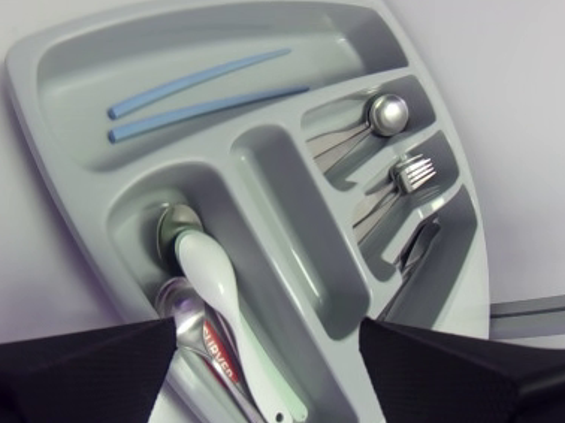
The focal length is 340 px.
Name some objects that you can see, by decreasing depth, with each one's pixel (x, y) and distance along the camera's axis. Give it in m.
silver metal fork: [411, 174]; 0.332 m
silver metal spoon: [387, 115]; 0.317 m
blue chopstick: [139, 100]; 0.168 m
blue chopstick: [130, 129]; 0.163 m
silver metal spoon: [177, 218]; 0.161 m

